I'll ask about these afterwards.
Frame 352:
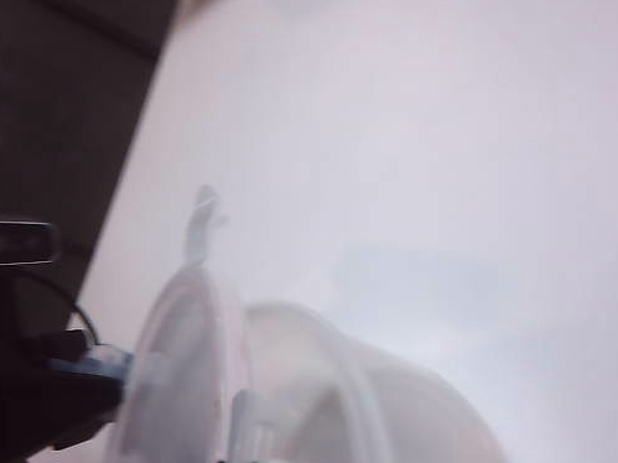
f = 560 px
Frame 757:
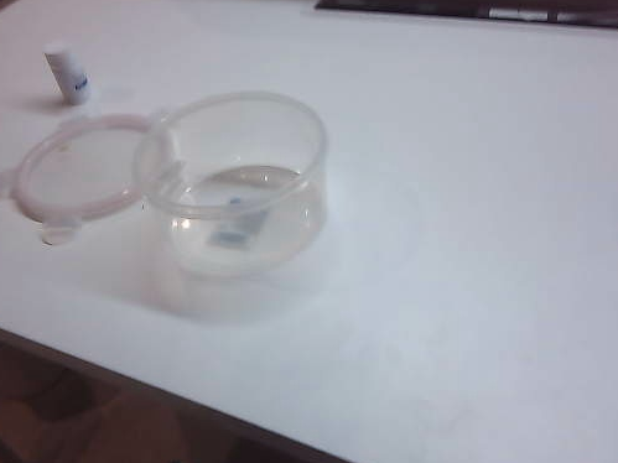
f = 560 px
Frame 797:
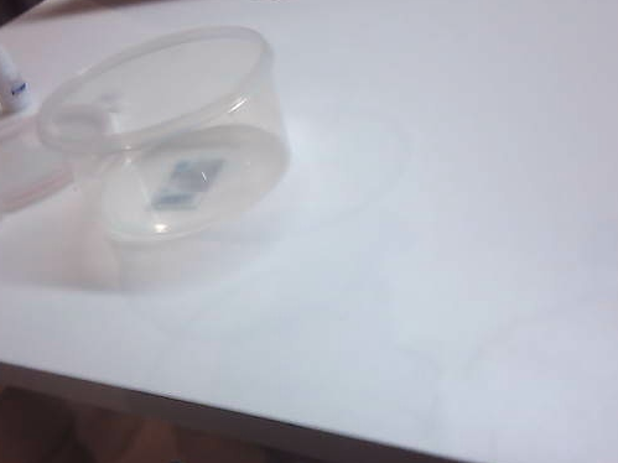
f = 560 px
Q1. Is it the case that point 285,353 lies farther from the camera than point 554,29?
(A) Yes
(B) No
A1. (B)

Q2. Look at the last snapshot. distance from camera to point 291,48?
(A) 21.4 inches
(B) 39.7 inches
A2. (A)

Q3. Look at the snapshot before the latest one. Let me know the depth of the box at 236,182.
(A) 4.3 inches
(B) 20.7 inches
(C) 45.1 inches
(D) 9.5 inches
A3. (B)

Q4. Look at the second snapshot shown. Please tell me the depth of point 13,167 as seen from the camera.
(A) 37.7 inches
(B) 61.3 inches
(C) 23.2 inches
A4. (C)

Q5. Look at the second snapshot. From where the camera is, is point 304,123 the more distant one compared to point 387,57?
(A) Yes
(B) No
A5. (B)

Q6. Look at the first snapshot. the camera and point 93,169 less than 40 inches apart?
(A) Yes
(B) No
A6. (B)

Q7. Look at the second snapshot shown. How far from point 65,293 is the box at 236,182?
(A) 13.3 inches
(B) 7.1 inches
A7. (B)

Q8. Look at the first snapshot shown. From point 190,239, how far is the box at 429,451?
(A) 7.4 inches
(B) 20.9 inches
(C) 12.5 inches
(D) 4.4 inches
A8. (C)

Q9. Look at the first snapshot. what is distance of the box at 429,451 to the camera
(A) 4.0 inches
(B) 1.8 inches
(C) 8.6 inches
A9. (C)

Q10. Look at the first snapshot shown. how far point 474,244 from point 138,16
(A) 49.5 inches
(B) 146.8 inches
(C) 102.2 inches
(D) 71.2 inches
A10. (D)

